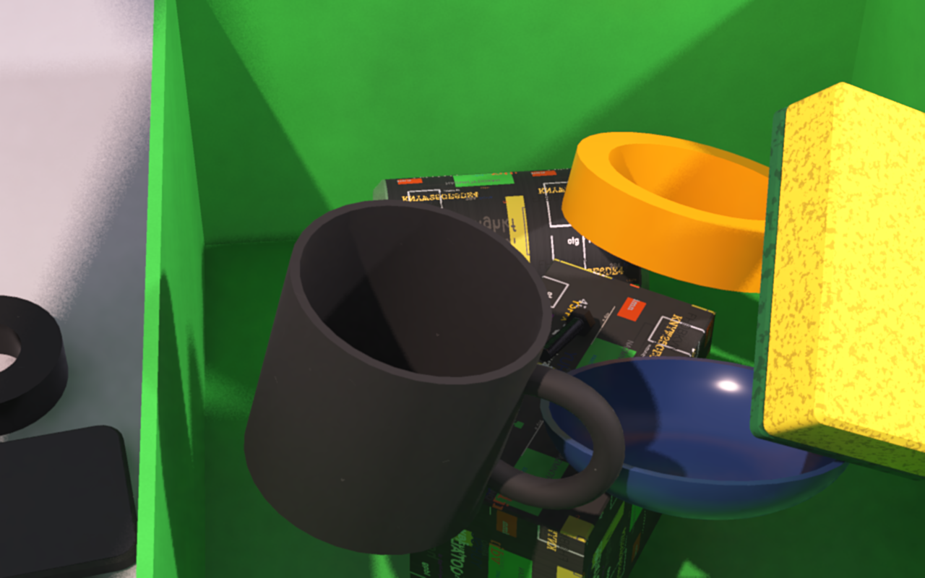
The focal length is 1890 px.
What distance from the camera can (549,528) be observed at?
642mm

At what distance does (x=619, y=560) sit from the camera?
2.301ft

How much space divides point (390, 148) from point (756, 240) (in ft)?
0.676

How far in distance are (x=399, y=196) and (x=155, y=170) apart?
0.155 meters

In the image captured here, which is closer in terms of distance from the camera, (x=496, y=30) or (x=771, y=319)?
(x=771, y=319)

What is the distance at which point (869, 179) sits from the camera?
594 mm

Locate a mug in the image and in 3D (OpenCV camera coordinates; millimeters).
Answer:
[398,428], at (-19, 41, 560)

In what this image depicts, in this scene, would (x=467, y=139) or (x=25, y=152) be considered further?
(x=25, y=152)

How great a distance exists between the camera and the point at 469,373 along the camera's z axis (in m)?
0.636

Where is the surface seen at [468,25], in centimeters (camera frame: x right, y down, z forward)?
(0.3, -11.1, 79.3)

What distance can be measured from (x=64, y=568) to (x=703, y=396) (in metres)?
0.252

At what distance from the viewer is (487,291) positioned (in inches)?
24.25

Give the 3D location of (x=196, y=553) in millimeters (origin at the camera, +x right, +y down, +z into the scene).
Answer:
(-97, 96, 686)

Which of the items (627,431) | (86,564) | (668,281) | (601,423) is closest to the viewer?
(601,423)

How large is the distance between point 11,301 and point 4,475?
0.090m

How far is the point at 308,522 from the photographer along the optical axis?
0.594 metres

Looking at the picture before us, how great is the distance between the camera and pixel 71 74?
96.0 centimetres

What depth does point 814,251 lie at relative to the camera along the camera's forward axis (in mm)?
586
